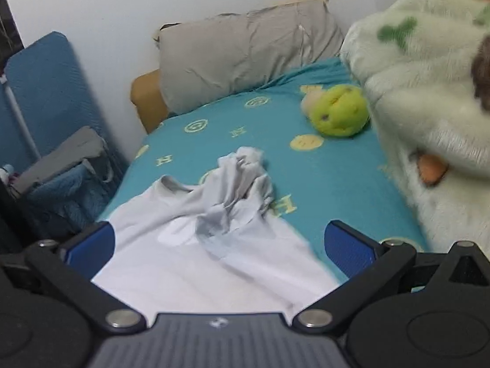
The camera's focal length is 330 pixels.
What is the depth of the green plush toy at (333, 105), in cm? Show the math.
True size ~ 10.5 cm
Opposite edges: (330, 88), (340, 137)
Apparent size = sqrt((340 - 330)**2 + (137 - 88)**2) = 50 px
Depth = focal length * true size / apparent size = 330 * 10.5 / 50 = 69.3 cm
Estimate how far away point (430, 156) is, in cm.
27.5
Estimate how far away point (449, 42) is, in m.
0.233
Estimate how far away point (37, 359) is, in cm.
3.9
